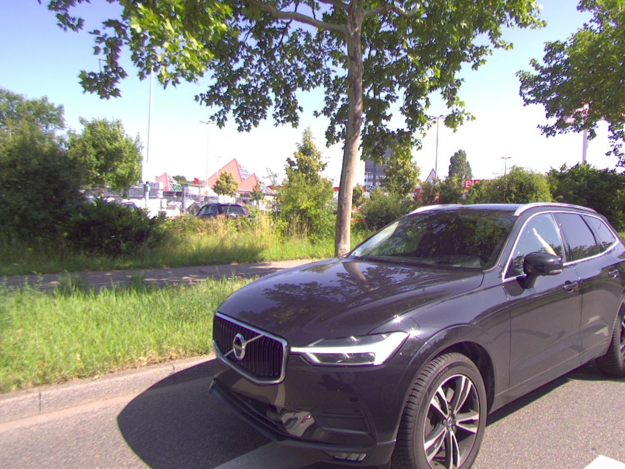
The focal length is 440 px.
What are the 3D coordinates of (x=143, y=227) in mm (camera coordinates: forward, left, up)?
(13202, 4878, 204)

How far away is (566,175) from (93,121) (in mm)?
33813

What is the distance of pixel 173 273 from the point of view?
10.8 metres

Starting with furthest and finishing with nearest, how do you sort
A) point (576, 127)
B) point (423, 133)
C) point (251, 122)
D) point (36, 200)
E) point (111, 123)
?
point (111, 123) → point (576, 127) → point (36, 200) → point (251, 122) → point (423, 133)

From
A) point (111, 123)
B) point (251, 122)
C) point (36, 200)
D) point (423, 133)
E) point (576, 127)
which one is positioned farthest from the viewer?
point (111, 123)

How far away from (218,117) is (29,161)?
588 centimetres

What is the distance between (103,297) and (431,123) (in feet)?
22.4

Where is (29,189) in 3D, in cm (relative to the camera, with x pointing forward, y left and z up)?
(1163, 713, 111)

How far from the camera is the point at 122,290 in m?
6.59

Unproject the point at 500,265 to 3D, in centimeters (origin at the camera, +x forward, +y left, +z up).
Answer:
(372, -163, -26)

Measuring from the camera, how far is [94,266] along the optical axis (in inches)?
438

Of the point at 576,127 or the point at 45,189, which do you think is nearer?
the point at 45,189

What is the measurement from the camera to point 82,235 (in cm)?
1230

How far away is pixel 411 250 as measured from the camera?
181 inches

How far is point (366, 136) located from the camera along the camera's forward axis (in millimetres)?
9830

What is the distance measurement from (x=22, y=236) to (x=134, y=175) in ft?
69.1

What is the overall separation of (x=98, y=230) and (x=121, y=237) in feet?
1.97

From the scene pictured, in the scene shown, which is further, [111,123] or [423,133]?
[111,123]

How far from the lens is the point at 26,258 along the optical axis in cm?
1124

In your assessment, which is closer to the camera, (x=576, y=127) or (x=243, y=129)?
(x=243, y=129)

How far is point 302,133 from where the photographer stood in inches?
1014

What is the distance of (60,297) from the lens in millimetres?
6618

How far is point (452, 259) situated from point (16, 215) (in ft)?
37.0
